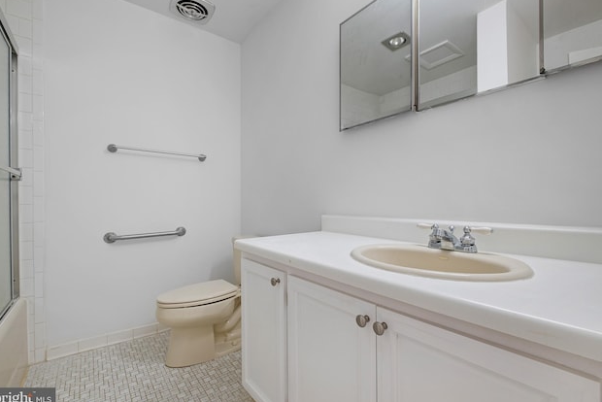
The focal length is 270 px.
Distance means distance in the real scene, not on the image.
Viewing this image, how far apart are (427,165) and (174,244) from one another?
1.77 m

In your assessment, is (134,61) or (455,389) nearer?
(455,389)

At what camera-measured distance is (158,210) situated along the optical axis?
77.1 inches

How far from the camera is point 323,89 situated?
5.20 ft

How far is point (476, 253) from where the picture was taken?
829 mm

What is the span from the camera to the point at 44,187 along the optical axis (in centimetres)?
158

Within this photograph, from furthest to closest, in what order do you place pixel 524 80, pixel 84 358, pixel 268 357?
pixel 84 358 > pixel 268 357 > pixel 524 80

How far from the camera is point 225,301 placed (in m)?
1.56

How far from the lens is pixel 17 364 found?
1304 mm

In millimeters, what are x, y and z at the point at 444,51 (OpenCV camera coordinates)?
(551, -573, 1061)

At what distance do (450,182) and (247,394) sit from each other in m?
1.31

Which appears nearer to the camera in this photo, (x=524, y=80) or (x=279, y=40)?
(x=524, y=80)

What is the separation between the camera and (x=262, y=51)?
2.09 metres

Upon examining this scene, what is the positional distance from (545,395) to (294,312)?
24.6 inches

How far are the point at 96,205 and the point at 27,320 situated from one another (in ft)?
2.34

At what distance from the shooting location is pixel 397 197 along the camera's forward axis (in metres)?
1.21

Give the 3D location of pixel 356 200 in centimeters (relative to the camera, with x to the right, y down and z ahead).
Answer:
(28, 0, 138)

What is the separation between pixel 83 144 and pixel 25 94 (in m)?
0.35

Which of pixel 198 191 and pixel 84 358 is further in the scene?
pixel 198 191

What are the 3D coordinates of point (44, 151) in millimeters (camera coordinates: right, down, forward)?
(-1492, -284, 1583)

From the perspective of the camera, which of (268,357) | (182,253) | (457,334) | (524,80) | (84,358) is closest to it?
(457,334)

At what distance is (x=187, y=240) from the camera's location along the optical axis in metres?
2.08

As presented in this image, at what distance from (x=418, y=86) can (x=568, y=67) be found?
456mm
